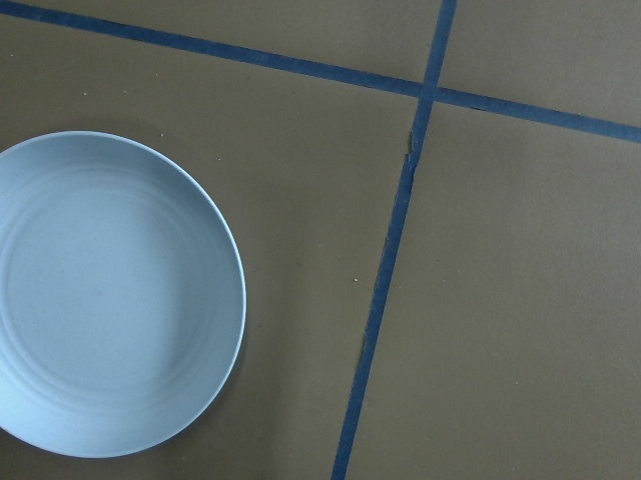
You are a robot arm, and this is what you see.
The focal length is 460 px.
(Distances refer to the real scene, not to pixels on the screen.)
**Question:** Between the point at (194,435) and the point at (504,295), what's the distance?
**Answer:** around 25 cm

**Question:** Point to a blue plate, then give the depth in cm.
**Answer:** (111,301), 34 cm

**Question:** From the point at (144,452), how far is the point at (524,430)?
**Answer:** around 28 cm

